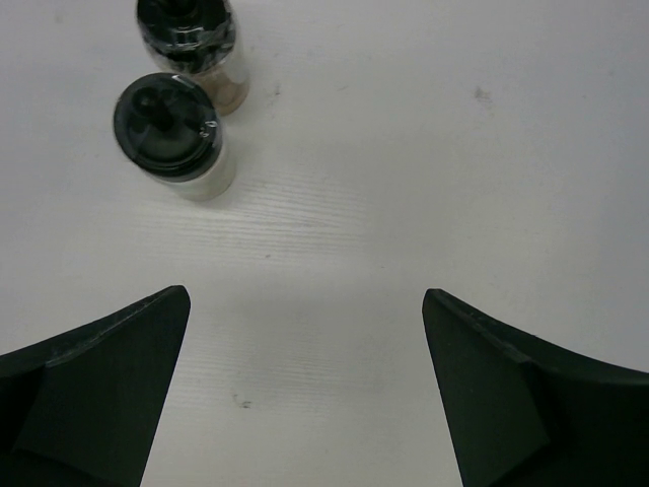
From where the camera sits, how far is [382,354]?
0.356 m

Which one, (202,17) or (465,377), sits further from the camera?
(202,17)

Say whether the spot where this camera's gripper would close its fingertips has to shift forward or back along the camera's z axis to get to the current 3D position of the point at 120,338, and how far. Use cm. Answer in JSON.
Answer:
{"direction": "back", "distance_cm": 5.1}

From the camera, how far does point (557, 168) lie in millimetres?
379

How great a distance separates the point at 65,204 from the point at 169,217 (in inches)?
3.38

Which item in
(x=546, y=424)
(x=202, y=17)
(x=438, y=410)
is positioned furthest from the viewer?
(x=438, y=410)

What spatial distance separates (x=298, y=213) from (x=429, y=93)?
166mm

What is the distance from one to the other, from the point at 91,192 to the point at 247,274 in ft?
0.485

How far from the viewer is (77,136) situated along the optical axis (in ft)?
1.084

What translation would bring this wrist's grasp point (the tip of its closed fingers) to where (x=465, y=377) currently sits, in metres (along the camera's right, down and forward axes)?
(0.045, 0.018, -0.042)

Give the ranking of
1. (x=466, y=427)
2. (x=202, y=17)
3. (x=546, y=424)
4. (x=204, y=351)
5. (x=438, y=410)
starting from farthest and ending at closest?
(x=438, y=410) → (x=204, y=351) → (x=202, y=17) → (x=466, y=427) → (x=546, y=424)

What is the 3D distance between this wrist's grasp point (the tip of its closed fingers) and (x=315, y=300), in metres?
0.203

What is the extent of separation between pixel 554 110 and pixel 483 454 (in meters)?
0.387

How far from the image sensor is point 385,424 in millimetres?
355

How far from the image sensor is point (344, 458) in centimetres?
35.0

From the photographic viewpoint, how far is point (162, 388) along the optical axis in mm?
126

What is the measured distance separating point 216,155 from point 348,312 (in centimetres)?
17.9

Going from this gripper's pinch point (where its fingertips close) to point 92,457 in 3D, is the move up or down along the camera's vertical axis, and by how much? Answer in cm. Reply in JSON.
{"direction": "down", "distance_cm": 2.9}

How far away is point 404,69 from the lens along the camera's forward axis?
36.4cm

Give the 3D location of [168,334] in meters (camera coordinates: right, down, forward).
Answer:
(-0.050, 0.028, 0.130)

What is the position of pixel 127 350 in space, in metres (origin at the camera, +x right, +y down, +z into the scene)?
(-0.050, 0.026, 0.102)

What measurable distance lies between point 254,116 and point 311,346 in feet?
0.685

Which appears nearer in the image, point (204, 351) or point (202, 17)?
point (202, 17)

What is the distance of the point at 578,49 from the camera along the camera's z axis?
1.261 ft

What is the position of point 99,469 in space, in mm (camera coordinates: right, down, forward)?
(-51, 50, 90)

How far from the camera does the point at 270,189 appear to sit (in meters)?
0.348

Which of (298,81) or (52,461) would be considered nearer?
(52,461)
